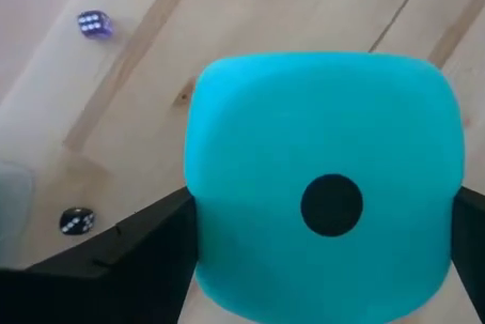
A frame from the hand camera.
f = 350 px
If the teal die located at (324,143) were picked up and set down at the tiny purple die located at (93,19), which way would it have moved across the image: left or right?
=> Left
Judging by depth from the camera, is the tiny purple die located at (93,19) closer or farther than the teal die located at (324,143)?
=> Farther
The tiny purple die located at (93,19) stays where it is. Does the teal die located at (324,143) need to move up or down in the image to get there?
=> Up
